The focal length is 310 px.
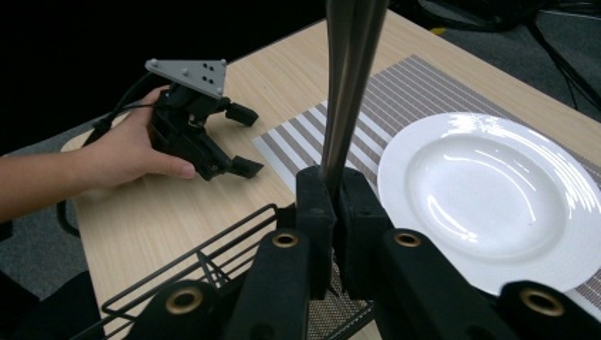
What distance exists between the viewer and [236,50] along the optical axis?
75.2 cm

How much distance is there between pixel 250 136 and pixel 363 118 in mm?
156

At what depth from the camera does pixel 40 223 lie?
3.673 ft

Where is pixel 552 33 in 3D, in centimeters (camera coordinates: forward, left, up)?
(146.9, -121.0, 65.5)

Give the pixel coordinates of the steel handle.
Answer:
(350, 70)

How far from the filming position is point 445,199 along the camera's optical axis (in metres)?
0.33

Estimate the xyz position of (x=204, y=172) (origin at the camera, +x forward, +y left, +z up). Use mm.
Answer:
(328, 101, -3)

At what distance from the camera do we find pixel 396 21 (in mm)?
549

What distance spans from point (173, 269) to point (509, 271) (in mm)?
319

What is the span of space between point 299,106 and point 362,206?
1.243ft

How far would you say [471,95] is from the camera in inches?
16.96

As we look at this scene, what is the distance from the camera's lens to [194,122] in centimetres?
32.7

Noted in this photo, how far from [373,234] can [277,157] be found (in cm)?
32.3

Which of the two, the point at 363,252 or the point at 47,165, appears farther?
the point at 47,165

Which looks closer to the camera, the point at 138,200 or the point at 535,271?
the point at 535,271

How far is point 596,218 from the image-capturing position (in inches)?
11.12

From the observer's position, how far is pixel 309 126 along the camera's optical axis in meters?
0.42

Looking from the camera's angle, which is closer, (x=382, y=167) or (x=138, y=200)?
(x=382, y=167)
